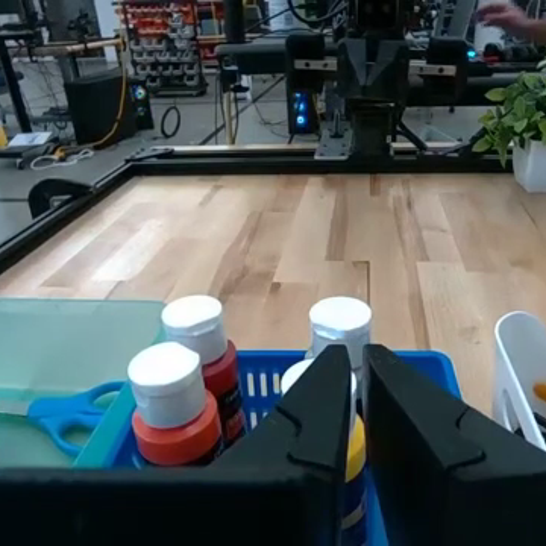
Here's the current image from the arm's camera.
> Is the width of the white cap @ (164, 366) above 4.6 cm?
No
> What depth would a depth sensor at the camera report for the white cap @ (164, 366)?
18.3 cm
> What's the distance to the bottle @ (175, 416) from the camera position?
18.0 cm
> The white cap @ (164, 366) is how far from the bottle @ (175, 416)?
1.9 cm
